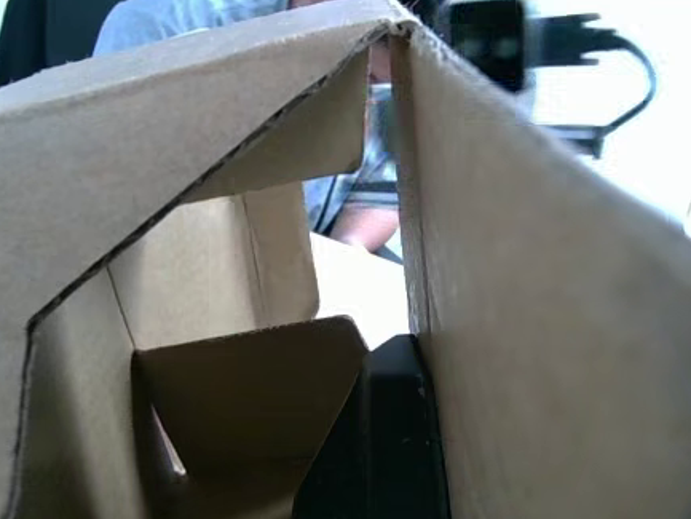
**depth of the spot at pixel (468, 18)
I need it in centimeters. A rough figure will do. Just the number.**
27

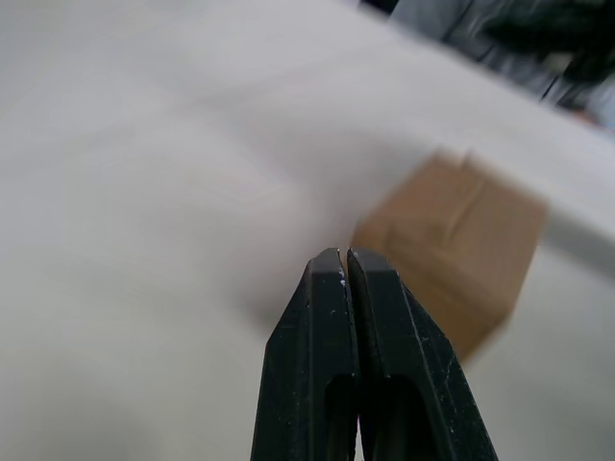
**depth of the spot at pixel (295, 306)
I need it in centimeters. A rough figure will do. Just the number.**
7

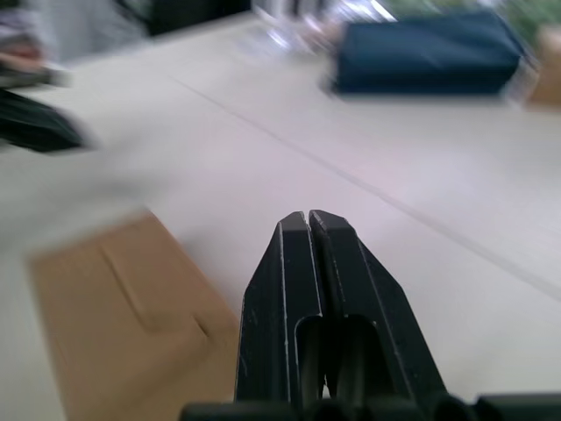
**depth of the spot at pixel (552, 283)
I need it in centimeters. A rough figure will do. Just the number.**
21

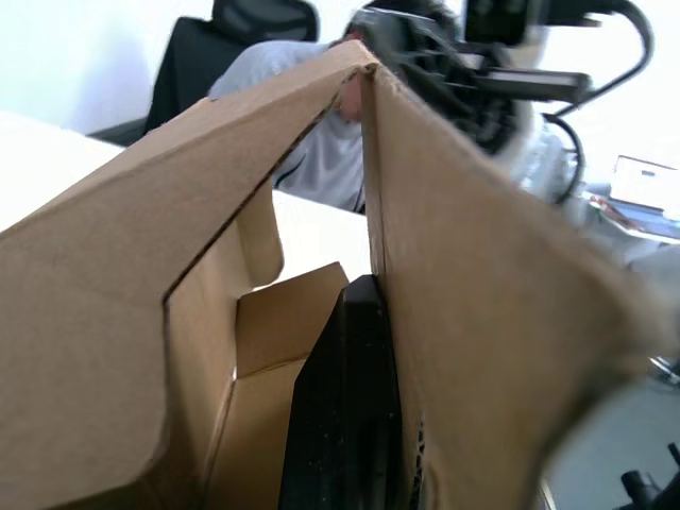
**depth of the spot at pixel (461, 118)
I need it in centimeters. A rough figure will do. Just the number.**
18

